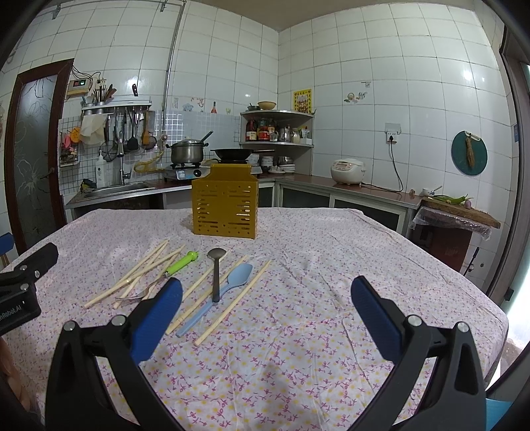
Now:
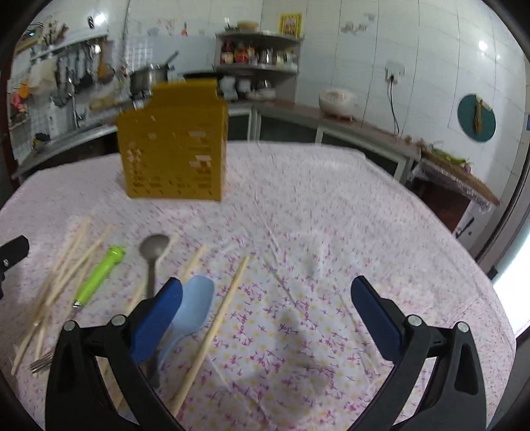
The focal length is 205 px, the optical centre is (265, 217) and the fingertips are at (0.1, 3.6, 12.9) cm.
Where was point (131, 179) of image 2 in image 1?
[197, 222]
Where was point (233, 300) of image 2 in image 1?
[261, 275]
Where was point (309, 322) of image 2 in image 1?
[302, 284]
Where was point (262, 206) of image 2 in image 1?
[280, 240]
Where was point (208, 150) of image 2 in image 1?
[248, 206]
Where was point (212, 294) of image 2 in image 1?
[250, 272]
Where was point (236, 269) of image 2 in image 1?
[264, 265]
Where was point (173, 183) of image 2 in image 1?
[226, 225]
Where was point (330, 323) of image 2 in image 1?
[314, 286]
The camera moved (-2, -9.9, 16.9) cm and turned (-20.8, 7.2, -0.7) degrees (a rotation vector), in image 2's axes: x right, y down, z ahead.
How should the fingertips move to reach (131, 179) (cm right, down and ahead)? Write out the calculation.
In image 1: (197, 222)
Lens distortion: too large to triangulate
Depth ≈ 25.0 cm
Right of the camera ≈ -19.7 cm
Down from the camera ≈ -5.6 cm
From the fingertips = (right, down, depth) − fingertips = (-19.7, -5.6, 25.0) − (0.1, 3.6, 12.9) = (-19.8, -9.2, 12.1) cm
Between the fingers? no
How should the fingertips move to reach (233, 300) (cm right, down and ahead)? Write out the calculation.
In image 1: (261, 275)
Lens distortion: small
With the camera's turn undone = (261, 275) rotated by (20.8, -7.2, 0.7) degrees = (235, 199)
Shift in y = 199 − 300 = -101 px
Pixels from centre = 199 − 217 = -18 px
Depth = (focal length × move down − pixels from centre × move ahead) ÷ shift = (205 × (-9.9) − (-18) × 16.9) ÷ (-101) = (-2029.5 − (-304.2)) ÷ (-101) = -1725.3 ÷ (-101) = 17.1 cm
Right of the camera ≈ -2.8 cm
Down from the camera ≈ 7.4 cm
From the fingertips = (right, down, depth) − fingertips = (-2.8, 7.4, 17.1) − (0.1, 3.6, 12.9) = (-2.9, 3.8, 4.2) cm
Between the fingers? no
